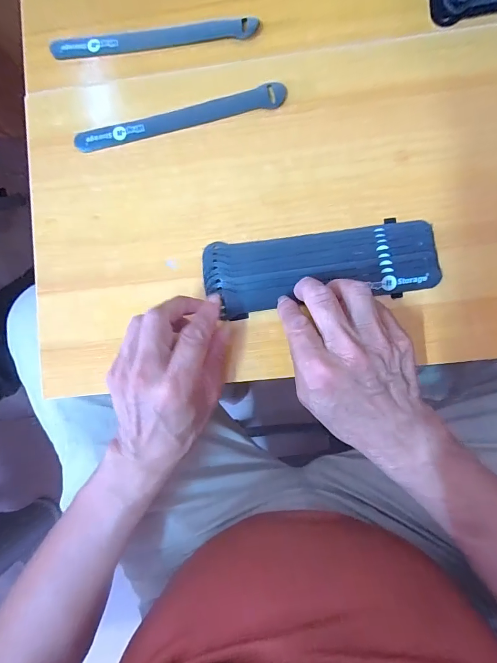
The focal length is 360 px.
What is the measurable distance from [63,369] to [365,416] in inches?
10.56

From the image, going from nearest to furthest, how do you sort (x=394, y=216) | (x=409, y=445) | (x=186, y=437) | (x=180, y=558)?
(x=409, y=445) → (x=186, y=437) → (x=394, y=216) → (x=180, y=558)

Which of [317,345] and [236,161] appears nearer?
[317,345]

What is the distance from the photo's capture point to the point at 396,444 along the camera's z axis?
25.5 centimetres

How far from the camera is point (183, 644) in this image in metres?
0.24

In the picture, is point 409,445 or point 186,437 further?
point 186,437

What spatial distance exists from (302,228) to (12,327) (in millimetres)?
338

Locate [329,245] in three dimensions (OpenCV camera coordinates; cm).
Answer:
(7.2, -7.7, 32.0)

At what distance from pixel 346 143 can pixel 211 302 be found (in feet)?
0.64

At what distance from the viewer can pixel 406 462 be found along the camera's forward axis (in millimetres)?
256

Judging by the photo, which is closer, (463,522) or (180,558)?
(463,522)

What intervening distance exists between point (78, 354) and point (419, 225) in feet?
1.08

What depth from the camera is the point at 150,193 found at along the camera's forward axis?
13.24 inches

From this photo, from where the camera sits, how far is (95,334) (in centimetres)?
33.5

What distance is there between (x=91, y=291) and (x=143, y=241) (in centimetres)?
6.8

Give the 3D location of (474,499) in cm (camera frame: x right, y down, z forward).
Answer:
(16.1, 11.9, 25.4)

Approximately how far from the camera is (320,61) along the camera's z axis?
1.080ft

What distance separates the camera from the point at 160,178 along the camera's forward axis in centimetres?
33.7

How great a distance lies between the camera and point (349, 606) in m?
0.25

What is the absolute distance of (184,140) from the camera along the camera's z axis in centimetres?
33.9

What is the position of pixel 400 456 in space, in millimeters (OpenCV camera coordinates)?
(109, 89, 256)

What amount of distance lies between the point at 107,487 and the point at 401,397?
23.7 cm

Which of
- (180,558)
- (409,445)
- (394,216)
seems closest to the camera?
(409,445)
